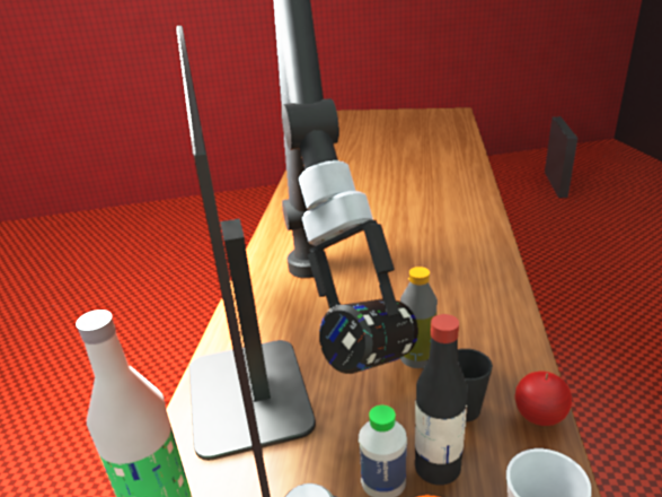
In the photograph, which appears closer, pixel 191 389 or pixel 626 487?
pixel 191 389

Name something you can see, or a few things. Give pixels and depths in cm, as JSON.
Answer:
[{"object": "monitor", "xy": [218, 371], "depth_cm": 89.5}, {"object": "bottle", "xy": [423, 312], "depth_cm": 82.9}, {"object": "cup", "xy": [544, 491], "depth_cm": 63.0}]

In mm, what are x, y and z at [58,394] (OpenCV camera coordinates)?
(-863, 463, 1806)

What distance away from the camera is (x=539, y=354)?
89.1 centimetres

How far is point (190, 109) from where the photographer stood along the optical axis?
0.46m

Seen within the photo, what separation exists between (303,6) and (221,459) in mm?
622

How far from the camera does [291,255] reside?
1.15 metres

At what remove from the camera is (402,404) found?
0.81 meters

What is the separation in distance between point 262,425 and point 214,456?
0.08 meters

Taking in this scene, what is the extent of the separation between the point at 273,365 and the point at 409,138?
1.16 m

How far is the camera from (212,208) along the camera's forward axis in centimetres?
38.2

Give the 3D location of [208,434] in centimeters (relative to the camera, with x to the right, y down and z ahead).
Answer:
(-17.0, 25.7, 78.0)

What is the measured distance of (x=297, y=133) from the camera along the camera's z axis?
2.494ft

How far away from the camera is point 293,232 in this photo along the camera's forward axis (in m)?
1.11

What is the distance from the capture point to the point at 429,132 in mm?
1901

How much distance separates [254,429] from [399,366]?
44.4 centimetres
